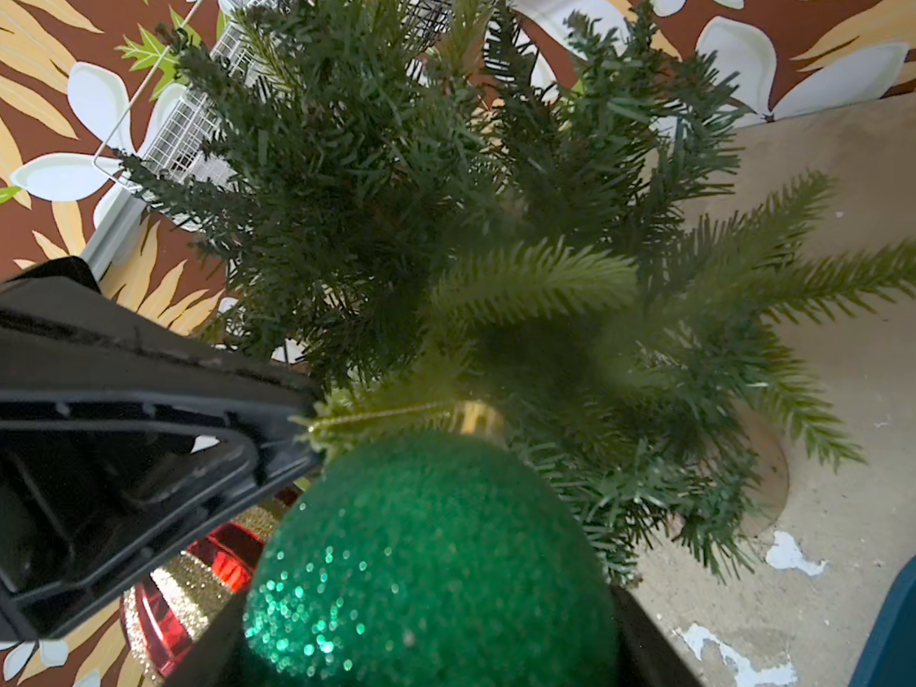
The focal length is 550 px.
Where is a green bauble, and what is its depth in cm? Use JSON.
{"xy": [428, 611], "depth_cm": 6.6}
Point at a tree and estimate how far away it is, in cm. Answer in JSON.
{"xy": [407, 179], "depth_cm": 20.2}
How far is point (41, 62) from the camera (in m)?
0.633
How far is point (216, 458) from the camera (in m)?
0.125
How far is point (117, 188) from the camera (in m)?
0.677
